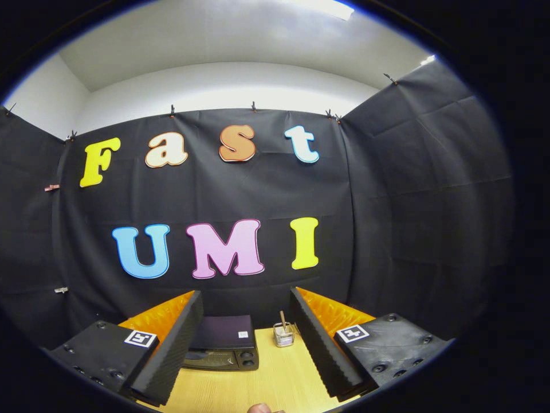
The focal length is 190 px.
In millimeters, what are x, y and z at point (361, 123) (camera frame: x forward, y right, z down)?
(1019, 583, -612)

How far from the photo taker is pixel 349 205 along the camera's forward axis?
1118mm

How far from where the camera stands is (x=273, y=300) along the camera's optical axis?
87.5 centimetres

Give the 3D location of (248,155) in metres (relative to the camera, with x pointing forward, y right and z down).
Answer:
(1.000, -0.137, -0.324)

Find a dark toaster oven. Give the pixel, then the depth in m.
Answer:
[223, 343], 0.413 m

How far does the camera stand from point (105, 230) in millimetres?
690

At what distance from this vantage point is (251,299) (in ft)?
2.778

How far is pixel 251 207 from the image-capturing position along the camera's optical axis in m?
0.942

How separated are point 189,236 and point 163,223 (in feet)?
0.501

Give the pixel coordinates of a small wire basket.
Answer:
(284, 334)

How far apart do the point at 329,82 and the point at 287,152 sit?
1.193m

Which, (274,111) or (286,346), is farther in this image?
(274,111)

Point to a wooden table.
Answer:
[275,378]

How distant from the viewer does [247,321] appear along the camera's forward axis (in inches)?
22.22

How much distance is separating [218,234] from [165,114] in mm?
935

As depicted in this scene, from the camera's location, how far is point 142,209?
78.0cm

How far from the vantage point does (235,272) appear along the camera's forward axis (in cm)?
85.3

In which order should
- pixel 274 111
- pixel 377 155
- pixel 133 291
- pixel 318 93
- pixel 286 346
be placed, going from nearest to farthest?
pixel 286 346
pixel 133 291
pixel 377 155
pixel 274 111
pixel 318 93

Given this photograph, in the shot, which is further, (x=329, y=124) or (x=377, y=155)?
(x=329, y=124)

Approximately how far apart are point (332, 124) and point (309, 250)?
1.014 meters
